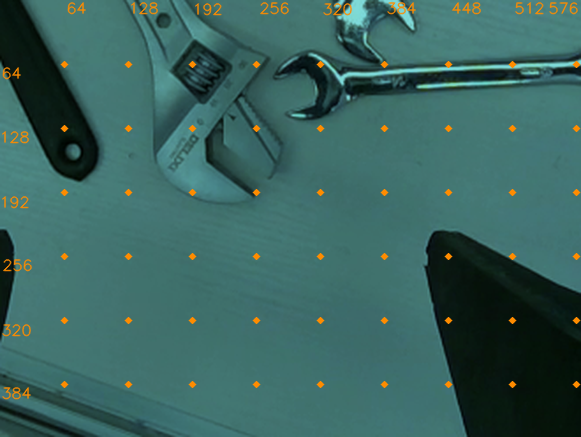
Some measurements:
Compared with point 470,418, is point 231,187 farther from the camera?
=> yep
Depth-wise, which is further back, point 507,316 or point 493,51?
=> point 493,51
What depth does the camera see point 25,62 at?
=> 29.1 centimetres
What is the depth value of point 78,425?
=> 33.4 centimetres
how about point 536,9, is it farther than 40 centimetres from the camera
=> nope
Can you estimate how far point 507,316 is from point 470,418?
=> 2.9 centimetres
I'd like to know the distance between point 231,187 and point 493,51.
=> 12.1 centimetres
